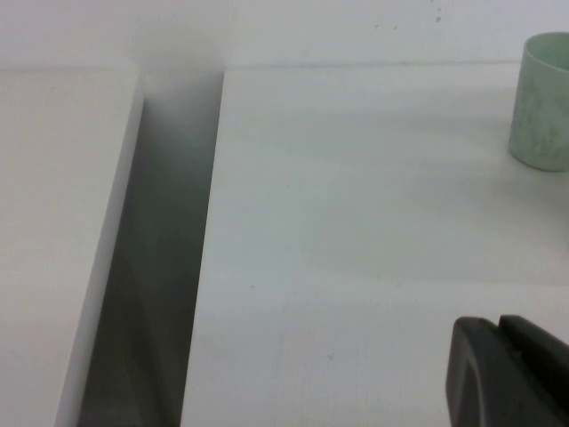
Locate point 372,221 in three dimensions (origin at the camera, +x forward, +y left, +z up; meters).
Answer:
(0.383, -0.066, 0.000)

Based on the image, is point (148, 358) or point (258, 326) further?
point (148, 358)

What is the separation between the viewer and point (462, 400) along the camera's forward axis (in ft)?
0.333

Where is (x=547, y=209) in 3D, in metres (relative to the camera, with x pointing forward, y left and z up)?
(0.393, -0.193, 0.008)

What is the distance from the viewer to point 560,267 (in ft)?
1.139

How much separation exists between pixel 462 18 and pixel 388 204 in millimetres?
276

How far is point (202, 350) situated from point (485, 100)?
380 mm

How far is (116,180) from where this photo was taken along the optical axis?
1.416 feet

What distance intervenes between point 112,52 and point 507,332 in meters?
0.550

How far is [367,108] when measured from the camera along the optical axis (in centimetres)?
50.9

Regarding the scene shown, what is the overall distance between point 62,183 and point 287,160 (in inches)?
7.01

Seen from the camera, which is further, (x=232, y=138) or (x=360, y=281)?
(x=232, y=138)

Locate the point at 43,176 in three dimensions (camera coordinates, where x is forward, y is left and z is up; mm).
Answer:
(429, 189, 35)

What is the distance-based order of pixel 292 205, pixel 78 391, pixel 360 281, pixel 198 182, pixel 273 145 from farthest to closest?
1. pixel 198 182
2. pixel 273 145
3. pixel 292 205
4. pixel 360 281
5. pixel 78 391

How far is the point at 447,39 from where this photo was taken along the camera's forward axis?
22.53 inches

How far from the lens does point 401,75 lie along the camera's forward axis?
0.565 metres

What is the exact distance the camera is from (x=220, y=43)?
56.2cm

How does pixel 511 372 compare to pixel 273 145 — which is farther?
pixel 273 145

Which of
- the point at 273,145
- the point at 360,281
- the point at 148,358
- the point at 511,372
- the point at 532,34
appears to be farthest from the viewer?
the point at 148,358

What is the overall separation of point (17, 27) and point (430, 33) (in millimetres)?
424

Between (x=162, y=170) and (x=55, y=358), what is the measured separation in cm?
38.6

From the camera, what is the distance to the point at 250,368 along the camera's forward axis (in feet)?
0.947

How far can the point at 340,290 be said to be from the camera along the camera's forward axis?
13.06 inches
